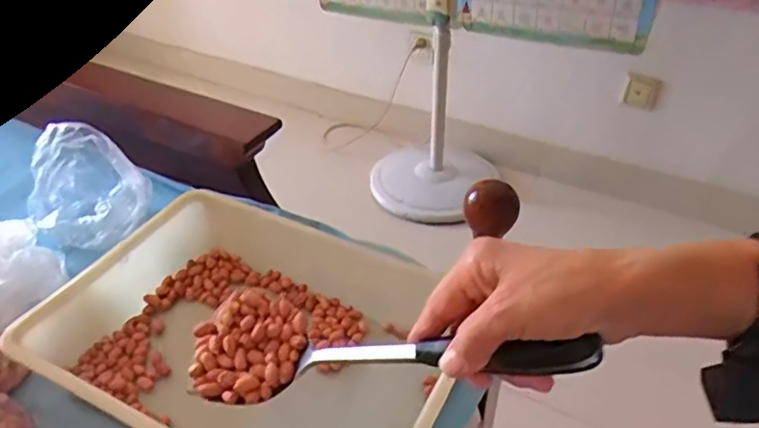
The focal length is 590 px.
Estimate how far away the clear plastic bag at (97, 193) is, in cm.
75.0
